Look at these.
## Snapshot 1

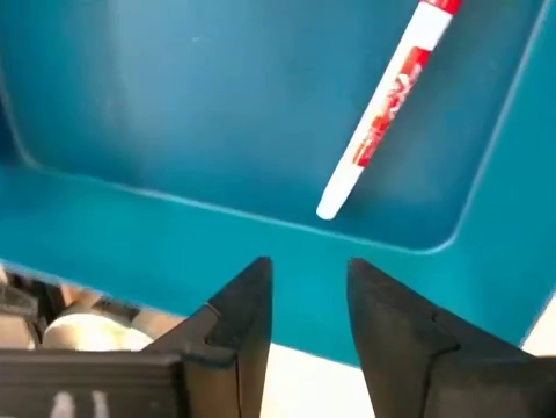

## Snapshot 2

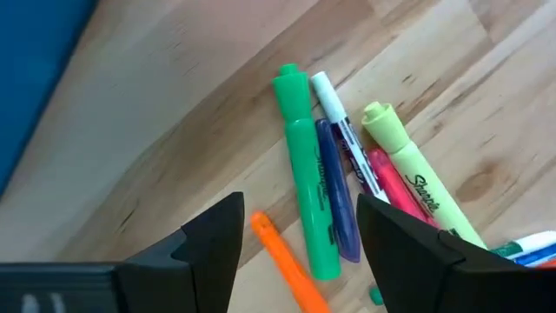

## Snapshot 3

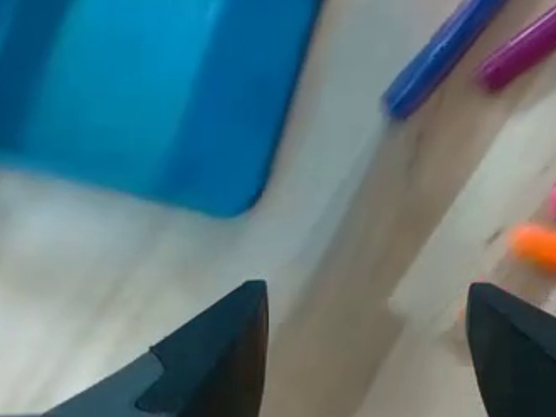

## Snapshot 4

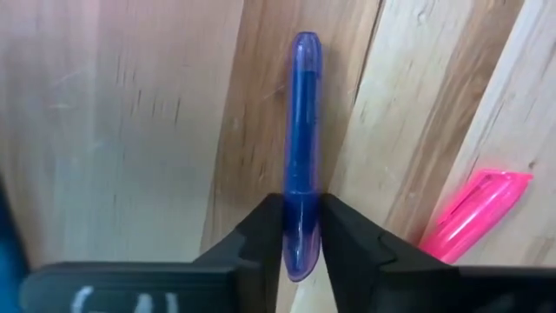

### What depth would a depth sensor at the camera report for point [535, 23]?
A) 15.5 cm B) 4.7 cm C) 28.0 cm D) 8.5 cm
D

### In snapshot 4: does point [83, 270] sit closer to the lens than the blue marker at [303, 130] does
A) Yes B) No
A

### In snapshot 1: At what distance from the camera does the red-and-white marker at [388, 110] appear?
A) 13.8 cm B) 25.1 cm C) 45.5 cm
A

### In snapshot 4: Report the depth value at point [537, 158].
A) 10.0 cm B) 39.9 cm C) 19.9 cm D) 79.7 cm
A

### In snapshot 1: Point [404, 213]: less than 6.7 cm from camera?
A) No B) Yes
A

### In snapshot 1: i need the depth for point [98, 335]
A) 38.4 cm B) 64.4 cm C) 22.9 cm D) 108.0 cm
C

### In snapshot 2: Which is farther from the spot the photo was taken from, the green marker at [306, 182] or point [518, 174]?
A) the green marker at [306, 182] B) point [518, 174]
B

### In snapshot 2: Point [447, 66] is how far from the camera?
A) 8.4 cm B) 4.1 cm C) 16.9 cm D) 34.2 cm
C

